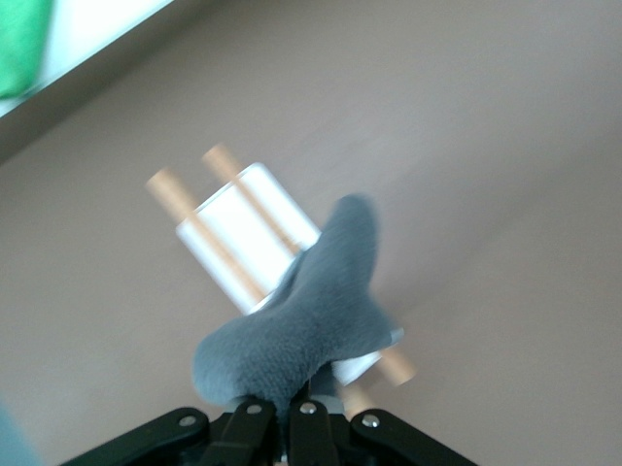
Range to point x=346, y=207, in centimeters? Answer: Looks like 20.2 cm.
Find any towel and give the pixel. Answer: x=311, y=311
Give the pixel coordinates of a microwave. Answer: No microwave in view, so I can't say.
If I'm looking through this camera, how far away is point x=539, y=331, in centimeters? Answer: 39.5 cm.
